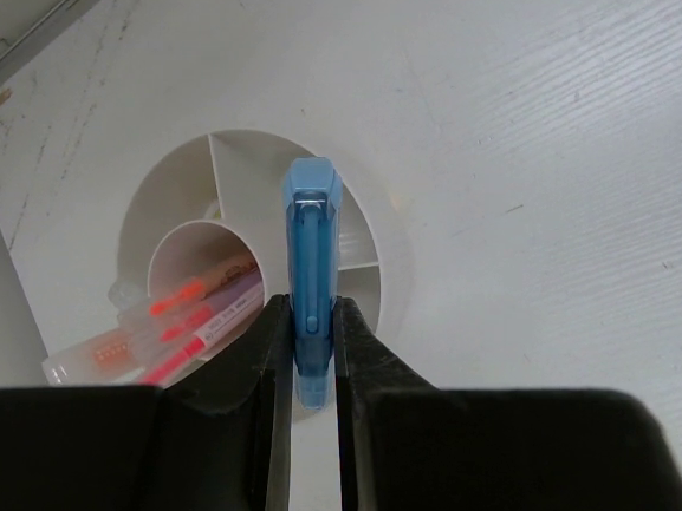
<question>Quick one: depth of the blue marker near x=311, y=237, in centimeters? Leave out the unit.</question>
<answer>11</answer>
<question>between point x=419, y=446 and point x=349, y=356 which is further from camera</question>
<answer>point x=349, y=356</answer>
<question>The blue marker near x=311, y=237 is how far from point x=627, y=47, in centimeters? Leave out the unit.</question>
<answer>23</answer>
<question>What distance is point x=564, y=202 from the camera at, in centimeters? Leave out the unit.</question>
<answer>26</answer>
<question>Taking depth into account, what's the distance between point x=349, y=356 and point x=419, y=446, in centimeters? Leave out the unit.</question>
<answer>6</answer>
<question>please estimate depth for point x=307, y=57
(Unit: centimeters) Leave out the unit.</question>
<answer>30</answer>
<question>Quick one: depth of point x=595, y=216, in centimeters? Leave out the unit.</question>
<answer>25</answer>
<question>From the camera's point of view, is point x=627, y=47 more than 60 centimeters away? (Y/N)</question>
<answer>N</answer>
